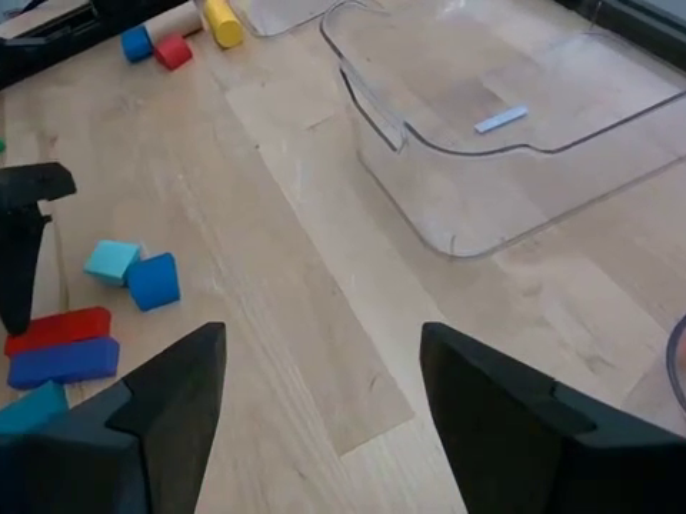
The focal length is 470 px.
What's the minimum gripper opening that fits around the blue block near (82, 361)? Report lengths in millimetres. 27 millimetres.
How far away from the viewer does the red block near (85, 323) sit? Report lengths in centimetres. 32.7 centimetres.
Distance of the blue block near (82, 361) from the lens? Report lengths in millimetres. 312 millimetres.
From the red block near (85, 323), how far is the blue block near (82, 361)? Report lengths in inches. 1.1 inches.
